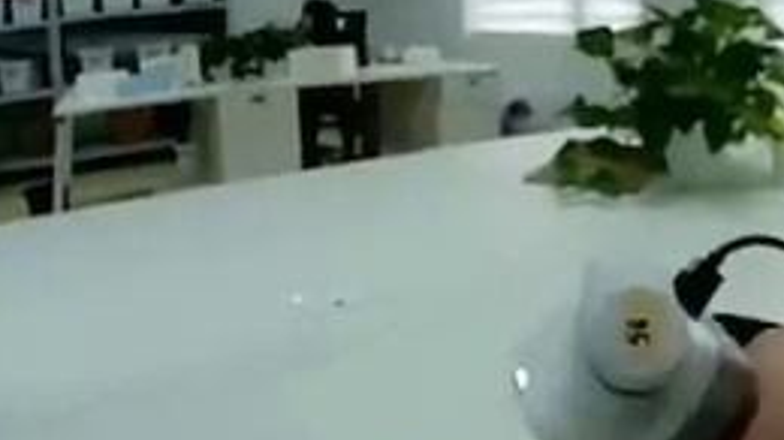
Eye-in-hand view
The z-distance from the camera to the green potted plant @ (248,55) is 348 centimetres.
